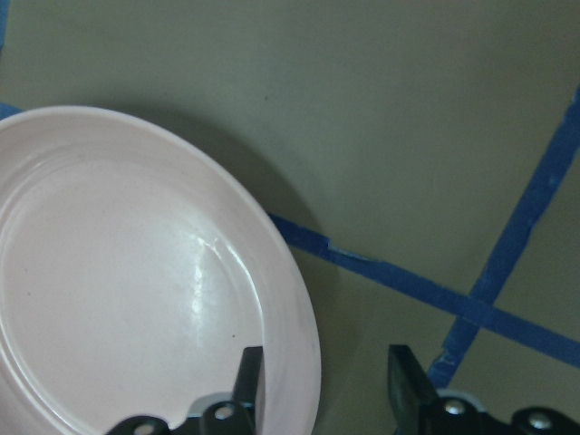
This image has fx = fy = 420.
From the look of it, the point at (565, 101) is 14.7 centimeters from the camera.
Looking through the camera, the point at (9, 95) is about 19.7 centimeters away.
For the point at (9, 290) versus the point at (236, 44), the deeper object is the point at (9, 290).
The point at (488, 420) is at a depth of 10.9 centimeters.
From where the picture was taken, the point at (430, 132) is about 15.9 centimeters away.
In camera coordinates, the point at (222, 202) has a depth of 17.3 centimeters.
